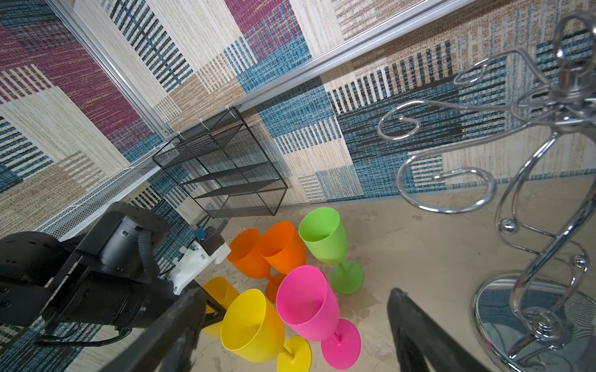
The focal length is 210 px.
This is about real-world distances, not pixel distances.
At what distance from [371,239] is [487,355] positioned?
26.2 centimetres

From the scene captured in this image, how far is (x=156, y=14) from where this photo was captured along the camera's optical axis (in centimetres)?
52.2

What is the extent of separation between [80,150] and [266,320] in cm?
72.5

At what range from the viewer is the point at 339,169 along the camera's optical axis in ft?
2.099

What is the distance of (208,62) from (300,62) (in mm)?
258

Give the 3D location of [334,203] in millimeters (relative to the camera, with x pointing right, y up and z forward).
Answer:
(133, -60, 698)

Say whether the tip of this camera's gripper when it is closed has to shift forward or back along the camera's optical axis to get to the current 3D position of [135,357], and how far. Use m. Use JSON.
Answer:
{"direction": "back", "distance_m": 0.035}

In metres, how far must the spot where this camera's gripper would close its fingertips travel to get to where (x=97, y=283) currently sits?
0.263

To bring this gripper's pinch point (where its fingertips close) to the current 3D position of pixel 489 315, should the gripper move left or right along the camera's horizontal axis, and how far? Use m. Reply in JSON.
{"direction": "right", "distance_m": 0.292}

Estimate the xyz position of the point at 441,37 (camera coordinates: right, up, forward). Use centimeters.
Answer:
(26.6, 24.6, 37.7)

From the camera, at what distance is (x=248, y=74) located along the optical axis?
548 millimetres

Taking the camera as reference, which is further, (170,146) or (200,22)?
(170,146)

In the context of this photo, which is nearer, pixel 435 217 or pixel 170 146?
pixel 435 217

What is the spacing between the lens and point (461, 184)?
0.527 m

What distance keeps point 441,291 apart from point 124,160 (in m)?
0.939

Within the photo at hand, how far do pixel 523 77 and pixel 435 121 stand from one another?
0.142m

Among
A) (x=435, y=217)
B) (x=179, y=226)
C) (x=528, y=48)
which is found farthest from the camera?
(x=179, y=226)

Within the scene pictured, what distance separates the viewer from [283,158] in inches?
27.33

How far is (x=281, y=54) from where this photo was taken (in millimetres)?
487

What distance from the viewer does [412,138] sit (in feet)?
1.672

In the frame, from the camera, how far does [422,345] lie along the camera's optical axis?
0.071 m

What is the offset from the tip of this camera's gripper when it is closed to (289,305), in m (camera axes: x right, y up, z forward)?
(-0.010, -0.130, 0.239)

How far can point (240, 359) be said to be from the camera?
456 mm

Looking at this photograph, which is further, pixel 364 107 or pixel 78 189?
pixel 78 189

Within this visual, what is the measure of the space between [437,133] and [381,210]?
0.219 meters

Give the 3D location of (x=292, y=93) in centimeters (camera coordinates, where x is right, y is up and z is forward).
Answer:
(-0.5, 21.9, 54.3)

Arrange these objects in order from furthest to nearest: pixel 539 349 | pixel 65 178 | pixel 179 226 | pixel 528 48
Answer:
pixel 179 226 → pixel 65 178 → pixel 528 48 → pixel 539 349
